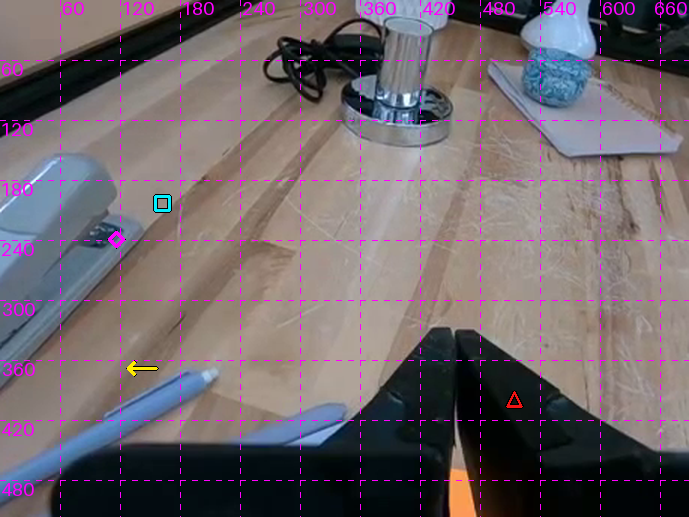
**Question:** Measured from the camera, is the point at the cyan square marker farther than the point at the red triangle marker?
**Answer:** Yes.

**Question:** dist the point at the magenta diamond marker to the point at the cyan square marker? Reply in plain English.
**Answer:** Straight-line distance, the point at the magenta diamond marker to the point at the cyan square marker: 4.7 cm.

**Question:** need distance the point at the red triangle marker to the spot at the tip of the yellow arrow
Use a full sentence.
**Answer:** Between the point at the red triangle marker and the spot at the tip of the yellow arrow, the distance is 20.6 cm.

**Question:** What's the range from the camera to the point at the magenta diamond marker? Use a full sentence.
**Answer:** The distance between the lens and the point at the magenta diamond marker is 28.1 cm.

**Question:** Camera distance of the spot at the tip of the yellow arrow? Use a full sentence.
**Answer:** The spot at the tip of the yellow arrow appears at a camera distance of 23.1 cm.

